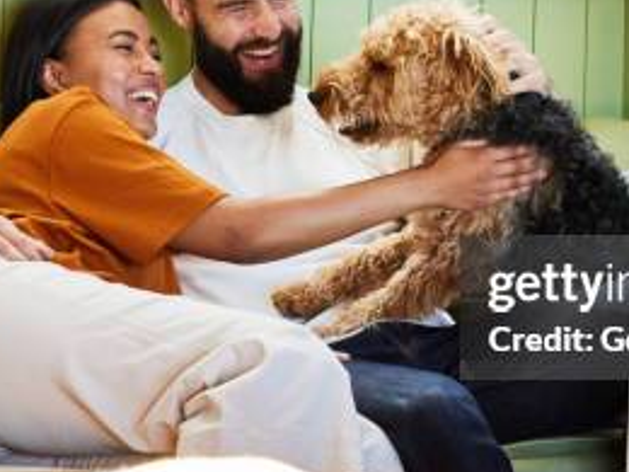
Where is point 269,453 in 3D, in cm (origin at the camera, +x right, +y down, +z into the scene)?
(-5, 26, 239)

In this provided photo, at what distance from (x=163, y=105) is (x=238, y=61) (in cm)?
13

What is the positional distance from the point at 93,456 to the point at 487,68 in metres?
0.90

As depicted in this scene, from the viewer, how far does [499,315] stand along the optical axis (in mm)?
2905

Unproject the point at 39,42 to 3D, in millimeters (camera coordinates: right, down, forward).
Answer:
(-426, -300, 3119)

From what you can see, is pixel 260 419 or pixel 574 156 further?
pixel 574 156

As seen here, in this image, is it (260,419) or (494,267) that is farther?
(494,267)

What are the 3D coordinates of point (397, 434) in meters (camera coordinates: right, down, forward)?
(0.11, 0.26, 2.66)

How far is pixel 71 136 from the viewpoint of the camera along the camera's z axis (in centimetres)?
278

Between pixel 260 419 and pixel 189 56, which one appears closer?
pixel 260 419

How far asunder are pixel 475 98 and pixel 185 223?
1.58 feet

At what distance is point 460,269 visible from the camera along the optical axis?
9.57 ft

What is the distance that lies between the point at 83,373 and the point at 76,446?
10 centimetres

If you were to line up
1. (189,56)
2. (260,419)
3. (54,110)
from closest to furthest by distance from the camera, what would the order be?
(260,419), (54,110), (189,56)

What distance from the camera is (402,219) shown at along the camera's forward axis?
2948mm

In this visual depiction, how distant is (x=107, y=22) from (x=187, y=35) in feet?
1.08

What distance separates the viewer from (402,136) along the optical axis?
3.01m

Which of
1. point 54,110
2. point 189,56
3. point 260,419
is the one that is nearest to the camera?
point 260,419

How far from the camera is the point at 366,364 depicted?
112 inches

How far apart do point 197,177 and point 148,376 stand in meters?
0.52

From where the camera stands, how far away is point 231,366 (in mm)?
2375

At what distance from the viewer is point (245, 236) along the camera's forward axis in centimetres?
283

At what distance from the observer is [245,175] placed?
9.98 ft
